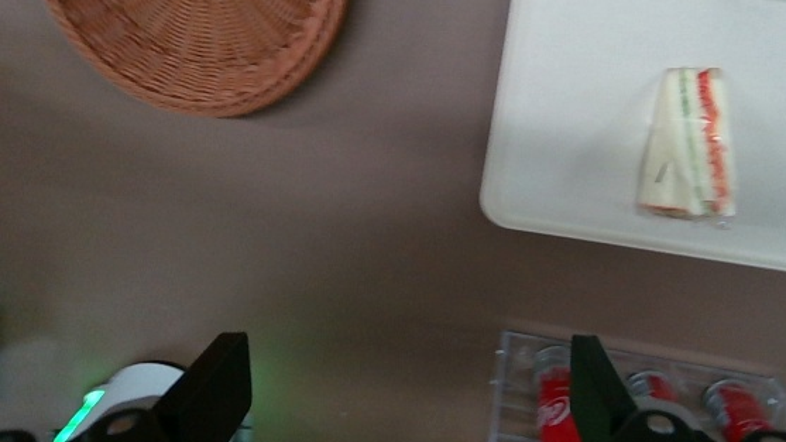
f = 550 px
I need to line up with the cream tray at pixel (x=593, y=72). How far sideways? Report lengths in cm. Right by 14.5 centimeters.
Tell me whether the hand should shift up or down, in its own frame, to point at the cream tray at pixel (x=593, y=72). Up.
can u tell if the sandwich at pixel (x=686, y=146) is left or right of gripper Right.
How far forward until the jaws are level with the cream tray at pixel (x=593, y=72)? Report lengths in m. 0.374 meters.
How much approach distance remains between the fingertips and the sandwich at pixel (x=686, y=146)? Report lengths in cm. 31.5 centimeters.
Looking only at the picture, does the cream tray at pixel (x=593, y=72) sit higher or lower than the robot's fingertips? Higher.
